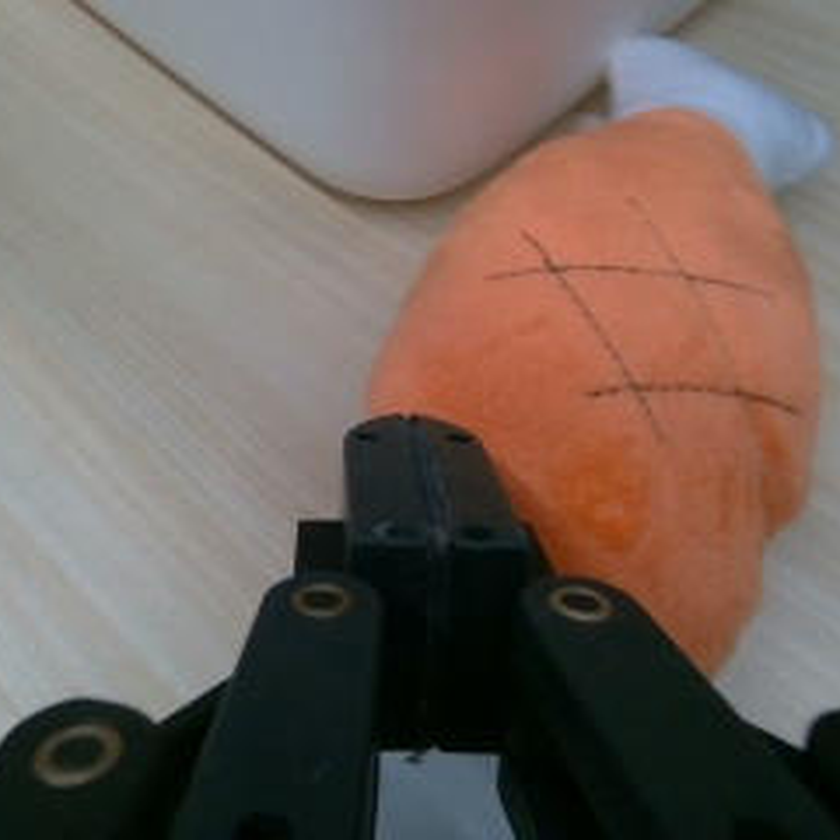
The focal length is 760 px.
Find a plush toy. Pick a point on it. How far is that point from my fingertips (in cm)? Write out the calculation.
Where the fingertips would meet: at (388, 464), depth ≈ 11.2 cm
Plush toy: at (603, 337), depth ≈ 9.7 cm
Ahead = object depth - fingertip depth = 9.7 - 11.2 = -1.5 cm
Right of the fingertips ≈ 2.6 cm
Down from the fingertips ≈ -1.7 cm
Straight-line distance = √(ahead² + right² + down²) = √((-1.5)² + 2.6² + (-1.7)²) = 3.4 cm
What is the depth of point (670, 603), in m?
0.091
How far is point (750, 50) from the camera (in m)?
0.212
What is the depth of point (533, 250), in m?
0.109
